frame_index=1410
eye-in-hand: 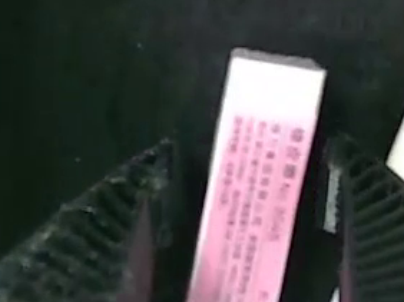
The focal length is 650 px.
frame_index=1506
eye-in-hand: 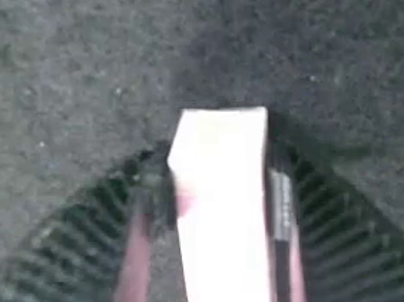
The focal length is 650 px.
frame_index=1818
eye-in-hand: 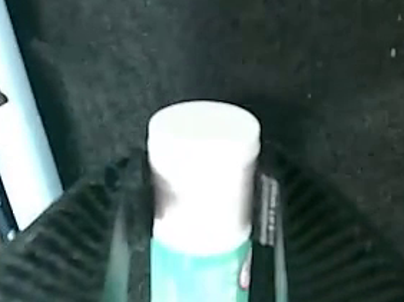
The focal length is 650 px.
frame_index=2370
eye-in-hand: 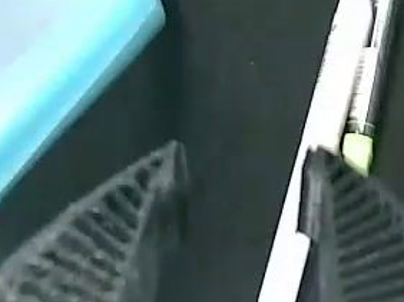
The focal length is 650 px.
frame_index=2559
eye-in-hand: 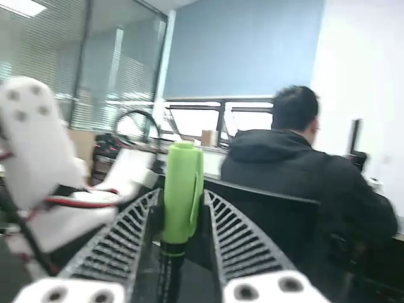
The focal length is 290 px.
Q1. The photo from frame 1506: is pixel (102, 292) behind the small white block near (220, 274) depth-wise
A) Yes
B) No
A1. B

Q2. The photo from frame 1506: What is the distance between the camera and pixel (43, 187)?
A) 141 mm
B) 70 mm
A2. A

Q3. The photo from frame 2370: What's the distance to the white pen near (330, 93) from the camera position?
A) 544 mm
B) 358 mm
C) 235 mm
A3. C

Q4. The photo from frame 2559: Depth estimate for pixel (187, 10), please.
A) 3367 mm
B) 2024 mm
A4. A

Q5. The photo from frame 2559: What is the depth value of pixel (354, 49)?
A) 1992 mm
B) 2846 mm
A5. A

